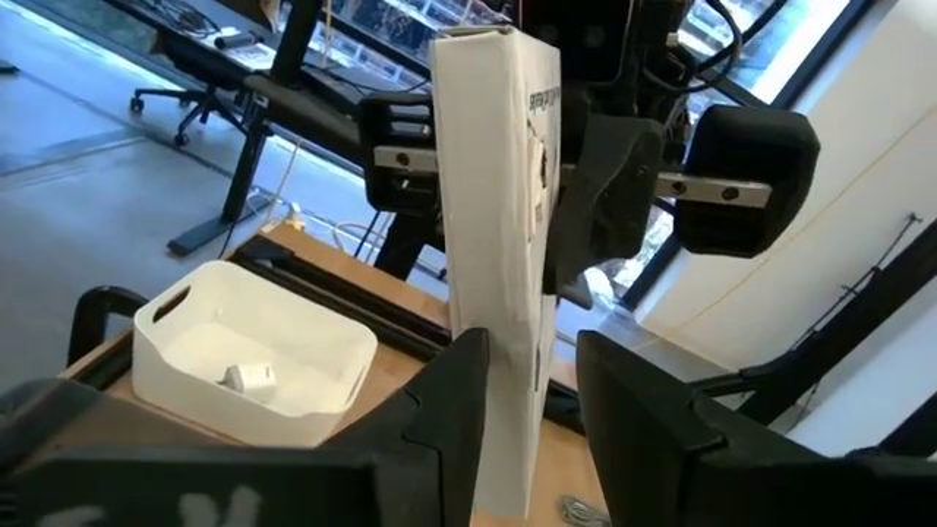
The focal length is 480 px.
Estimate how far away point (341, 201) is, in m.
2.823
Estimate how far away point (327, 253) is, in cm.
76.2
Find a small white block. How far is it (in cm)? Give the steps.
Location: (251, 376)
Opposite edges: (230, 367), (275, 389)
Span in the image = √((275 − 230)² + (389 − 367)²) = 50 px
True span ≈ 4.6 cm
Depth = focal length × true span / span in the image = 480 × 4.6 / 50 = 44.2 cm
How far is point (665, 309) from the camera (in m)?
3.087
